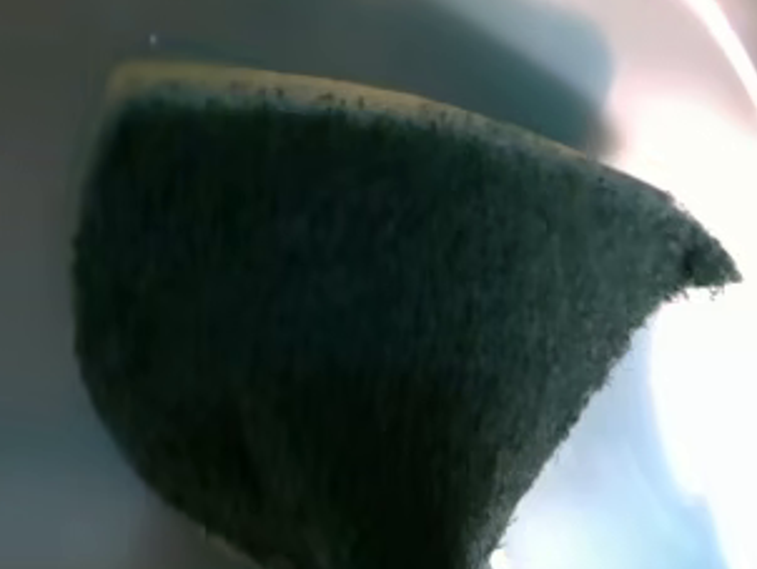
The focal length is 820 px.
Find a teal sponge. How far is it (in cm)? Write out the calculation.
Position in the image: (337, 344)
Edge pixels: (108, 120), (556, 450)
Span in the image = √((556 - 108)² + (450 - 120)²) = 556 px
Real span ≈ 5.5 cm
Distance = focal length · real span / span in the image = 820 · 5.5 / 556 = 8.1 cm
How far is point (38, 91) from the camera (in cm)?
7.6
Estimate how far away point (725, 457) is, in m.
0.112
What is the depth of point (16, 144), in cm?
7.7
